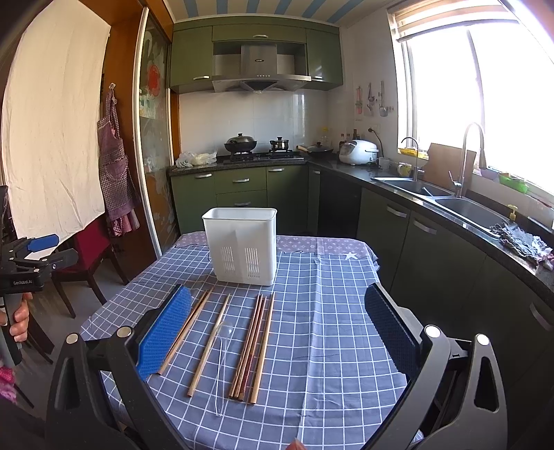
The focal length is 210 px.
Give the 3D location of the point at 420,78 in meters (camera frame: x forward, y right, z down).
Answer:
(1.038, 1.120, -1.151)

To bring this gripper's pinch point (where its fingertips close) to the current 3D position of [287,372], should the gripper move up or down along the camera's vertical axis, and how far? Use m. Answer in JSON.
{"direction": "down", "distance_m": 0.174}

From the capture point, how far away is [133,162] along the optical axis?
1089 millimetres

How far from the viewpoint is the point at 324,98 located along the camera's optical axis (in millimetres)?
2176

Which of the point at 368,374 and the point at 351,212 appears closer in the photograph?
the point at 368,374

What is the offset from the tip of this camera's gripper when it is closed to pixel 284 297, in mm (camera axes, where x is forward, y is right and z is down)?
(288, 18, 103)

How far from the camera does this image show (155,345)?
68mm

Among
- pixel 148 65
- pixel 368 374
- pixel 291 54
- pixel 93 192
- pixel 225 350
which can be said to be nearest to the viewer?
pixel 368 374

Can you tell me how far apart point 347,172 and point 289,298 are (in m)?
1.104

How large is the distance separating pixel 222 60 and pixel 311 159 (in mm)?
1487

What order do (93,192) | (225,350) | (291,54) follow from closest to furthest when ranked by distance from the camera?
(225,350) → (93,192) → (291,54)

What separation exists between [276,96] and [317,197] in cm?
129.6

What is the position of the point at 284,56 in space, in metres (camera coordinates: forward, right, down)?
(1.855, 0.101, -1.958)

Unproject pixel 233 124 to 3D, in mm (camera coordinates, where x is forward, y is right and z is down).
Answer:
(2108, -456, -1140)

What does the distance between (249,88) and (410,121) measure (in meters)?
1.551

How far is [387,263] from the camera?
96.6cm

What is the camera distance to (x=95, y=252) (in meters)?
1.063

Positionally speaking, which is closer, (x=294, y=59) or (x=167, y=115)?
(x=167, y=115)

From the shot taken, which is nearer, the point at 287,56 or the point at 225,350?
the point at 225,350

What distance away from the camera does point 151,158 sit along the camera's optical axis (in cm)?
133.6

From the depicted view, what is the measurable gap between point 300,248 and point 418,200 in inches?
22.68

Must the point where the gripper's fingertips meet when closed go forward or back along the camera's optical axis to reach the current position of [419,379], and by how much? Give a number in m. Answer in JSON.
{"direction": "back", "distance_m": 0.087}

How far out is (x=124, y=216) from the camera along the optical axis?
1206 mm

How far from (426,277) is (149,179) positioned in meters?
1.701

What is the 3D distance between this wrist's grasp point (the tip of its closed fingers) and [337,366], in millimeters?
235

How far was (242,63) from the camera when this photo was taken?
1.597 metres

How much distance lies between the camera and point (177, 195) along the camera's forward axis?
178.4 cm
